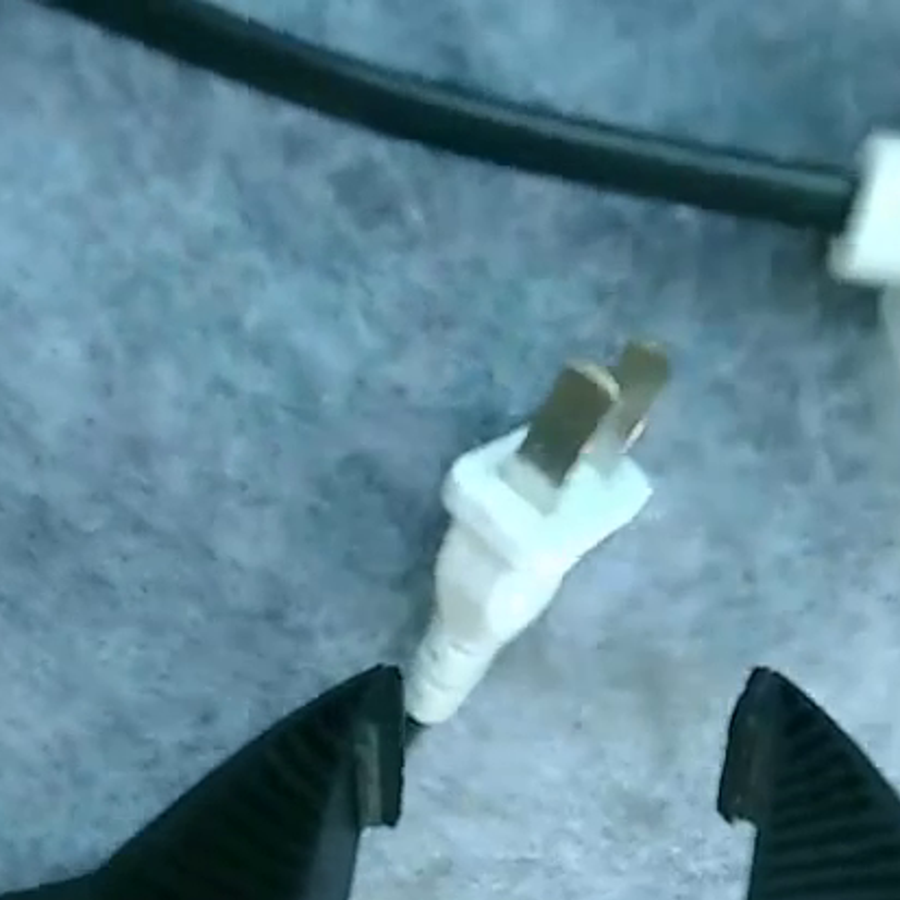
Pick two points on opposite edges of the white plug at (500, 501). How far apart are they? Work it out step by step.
Actual span ≈ 1.6 cm
Edges: (456, 460), (571, 566)
Apparent span = sqrt((571 - 456)^2 + (566 - 460)^2) = 156 px
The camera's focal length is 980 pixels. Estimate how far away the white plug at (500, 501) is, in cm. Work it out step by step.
Distance from the camera = focal length * actual span / apparent span = 980 * 1.6 / 156 = 10.1 cm
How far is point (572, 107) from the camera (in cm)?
9.1
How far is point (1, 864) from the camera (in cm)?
16.0
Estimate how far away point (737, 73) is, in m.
0.088
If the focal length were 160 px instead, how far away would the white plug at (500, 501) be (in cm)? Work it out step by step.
Distance from the camera = focal length * actual span / apparent span = 160 * 1.6 / 156 = 1.6 cm
